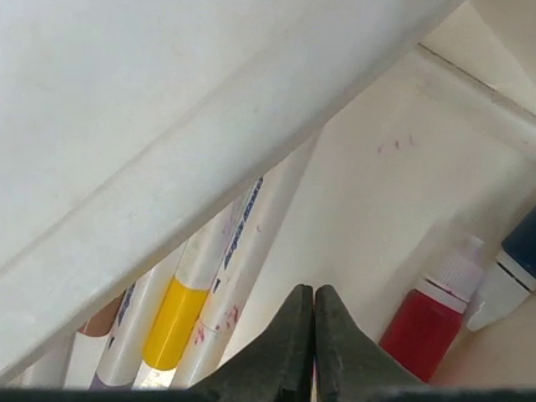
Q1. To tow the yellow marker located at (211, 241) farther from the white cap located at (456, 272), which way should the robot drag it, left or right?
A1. left

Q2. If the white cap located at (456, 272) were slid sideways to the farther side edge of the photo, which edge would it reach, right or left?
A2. left

